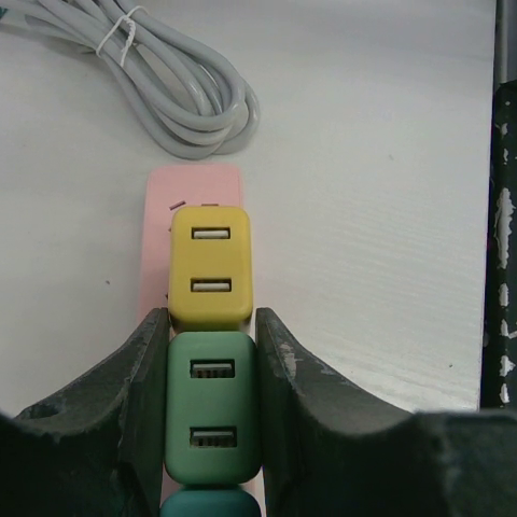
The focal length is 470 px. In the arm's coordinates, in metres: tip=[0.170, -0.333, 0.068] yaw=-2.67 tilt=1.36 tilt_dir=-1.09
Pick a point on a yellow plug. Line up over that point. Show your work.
Yellow plug: at (211, 306)
Going straight down, the gripper lands at: (214, 318)
Error right in the image: about 0.000 m
Error up in the image: about -0.001 m
Image right, in the arm's axes = (cos(yaw), sin(yaw)) = (cos(-2.67), sin(-2.67)) = (-0.891, -0.454)
Image up, in the arm's axes = (-sin(yaw), cos(yaw)) = (0.454, -0.891)
Move = error right * image right + error up * image up = 0.000 * (-0.891, -0.454) + (-0.001) * (0.454, -0.891) = (0.000, 0.001) m
Target = tip + move = (0.170, -0.333) + (0.000, 0.001) = (0.170, -0.332) m
Distance to move = sqrt(0.000^2 + 0.001^2) = 0.001 m
Lined up before moving (within 0.02 m)? 0.001 < 0.02, so yes
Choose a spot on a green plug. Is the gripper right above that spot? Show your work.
Green plug: at (211, 388)
Going straight down, the gripper lands at: (214, 318)
Error right in the image: about -0.001 m
Error up in the image: about -0.025 m
Image right, in the arm's axes = (cos(yaw), sin(yaw)) = (cos(-2.67), sin(-2.67)) = (-0.891, -0.454)
Image up, in the arm's axes = (-sin(yaw), cos(yaw)) = (0.454, -0.891)
Move = error right * image right + error up * image up = -0.001 * (-0.891, -0.454) + (-0.025) * (0.454, -0.891) = (-0.010, 0.023) m
Target = tip + move = (0.170, -0.333) + (-0.010, 0.023) = (0.160, -0.310) m
Distance to move = sqrt((-0.010)^2 + 0.023^2) = 0.025 m
Lined up (within 0.02 m)? 0.025 >= 0.02, so no
